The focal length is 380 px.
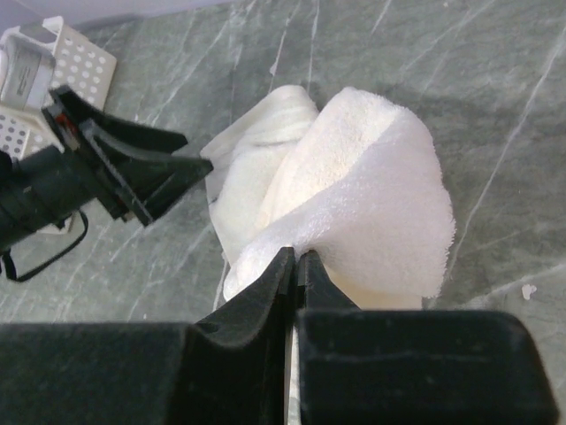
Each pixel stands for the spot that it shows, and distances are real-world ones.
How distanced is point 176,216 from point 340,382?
1.410 ft

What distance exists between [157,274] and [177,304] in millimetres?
48

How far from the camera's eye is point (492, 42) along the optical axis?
271mm

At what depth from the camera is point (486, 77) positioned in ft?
0.885

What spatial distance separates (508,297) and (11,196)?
1.205 ft

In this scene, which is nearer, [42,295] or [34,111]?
[34,111]

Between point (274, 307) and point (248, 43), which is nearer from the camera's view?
point (274, 307)

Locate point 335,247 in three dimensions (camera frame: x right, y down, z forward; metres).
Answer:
(0.021, 0.014, 0.153)

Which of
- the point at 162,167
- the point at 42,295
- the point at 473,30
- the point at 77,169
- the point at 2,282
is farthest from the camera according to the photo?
the point at 2,282

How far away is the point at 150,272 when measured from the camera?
0.451 m

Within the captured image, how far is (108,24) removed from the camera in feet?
2.050

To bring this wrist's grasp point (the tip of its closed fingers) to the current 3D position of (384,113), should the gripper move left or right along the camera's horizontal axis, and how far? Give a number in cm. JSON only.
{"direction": "right", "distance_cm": 6.5}

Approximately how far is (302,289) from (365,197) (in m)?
0.082

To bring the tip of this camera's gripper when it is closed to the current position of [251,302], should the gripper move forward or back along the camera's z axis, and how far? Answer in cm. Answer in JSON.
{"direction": "back", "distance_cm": 5.8}

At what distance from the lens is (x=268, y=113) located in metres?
0.361

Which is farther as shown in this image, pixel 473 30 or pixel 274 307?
pixel 473 30

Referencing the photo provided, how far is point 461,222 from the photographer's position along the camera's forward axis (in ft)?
0.862

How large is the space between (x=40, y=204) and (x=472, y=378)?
1.171ft

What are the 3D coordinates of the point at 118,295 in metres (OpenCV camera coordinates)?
(-0.196, 0.099, 0.478)

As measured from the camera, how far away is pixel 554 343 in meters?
0.218

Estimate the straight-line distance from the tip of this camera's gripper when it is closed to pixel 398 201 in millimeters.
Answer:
58

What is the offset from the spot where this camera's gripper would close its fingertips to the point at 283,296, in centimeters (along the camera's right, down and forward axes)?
(-0.7, 0.3, -5.2)

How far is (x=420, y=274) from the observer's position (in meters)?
0.175

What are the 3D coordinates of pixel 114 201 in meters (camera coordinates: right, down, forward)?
(-0.143, -0.010, 0.340)

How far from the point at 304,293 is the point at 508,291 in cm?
20.2

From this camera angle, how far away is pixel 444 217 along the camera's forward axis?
187 millimetres

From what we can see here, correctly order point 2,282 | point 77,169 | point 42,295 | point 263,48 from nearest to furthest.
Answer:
point 77,169 → point 263,48 → point 42,295 → point 2,282
